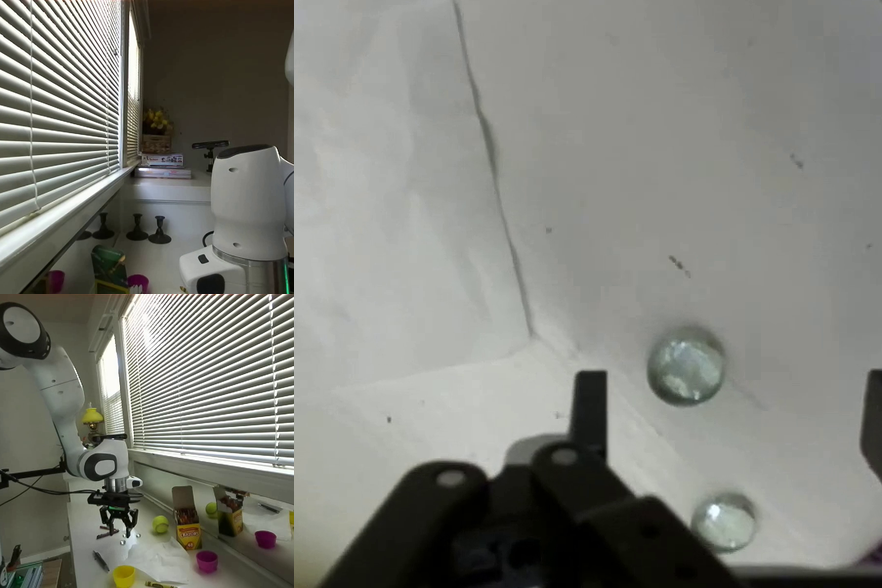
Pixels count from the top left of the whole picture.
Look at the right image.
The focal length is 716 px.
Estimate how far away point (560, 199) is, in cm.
17.4
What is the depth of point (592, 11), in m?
0.159
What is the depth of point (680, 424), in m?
0.200
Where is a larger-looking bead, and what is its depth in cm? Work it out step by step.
Pixel: (687, 366)
Edges: (647, 366), (726, 366)
Apparent size = 726 - 647 = 79 px
Real size ~ 2.2 cm
Distance = focal length * real size / apparent size = 716 * 2.2 / 79 = 19.9 cm
